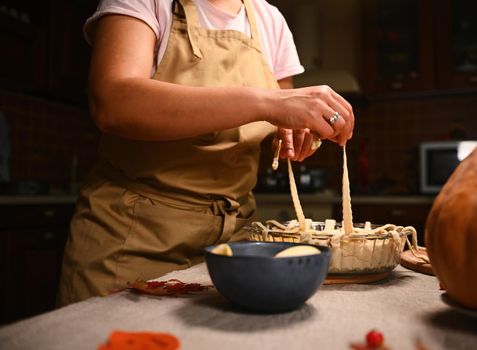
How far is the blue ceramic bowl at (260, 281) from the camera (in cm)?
48.5
